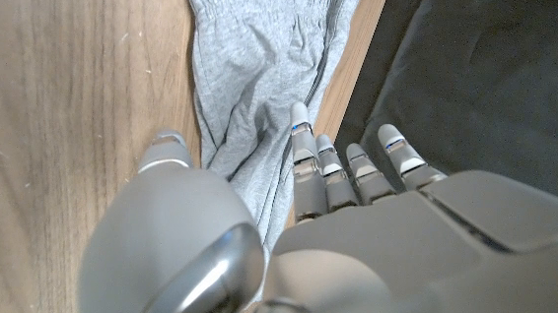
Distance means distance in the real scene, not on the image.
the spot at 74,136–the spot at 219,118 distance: 4 inches
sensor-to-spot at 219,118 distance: 8 inches
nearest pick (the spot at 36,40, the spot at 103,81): the spot at 36,40
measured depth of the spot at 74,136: 6 inches
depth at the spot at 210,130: 8 inches
